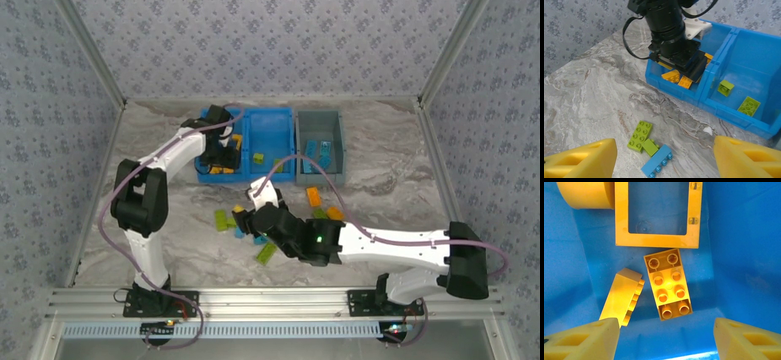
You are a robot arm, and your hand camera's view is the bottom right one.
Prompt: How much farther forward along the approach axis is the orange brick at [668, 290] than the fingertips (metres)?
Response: 0.043

